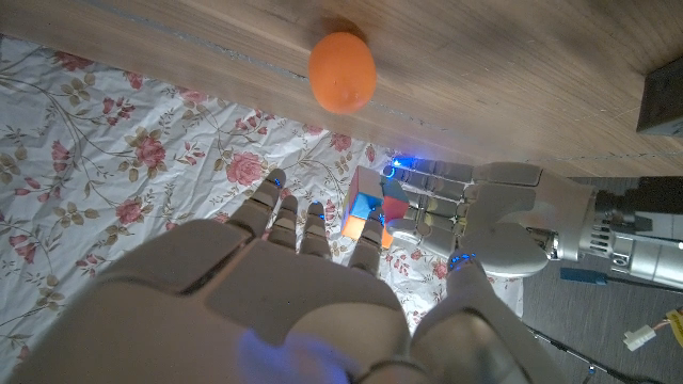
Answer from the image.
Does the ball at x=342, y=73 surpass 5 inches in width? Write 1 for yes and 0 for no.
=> 0
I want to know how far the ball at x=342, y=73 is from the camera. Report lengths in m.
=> 0.236 metres
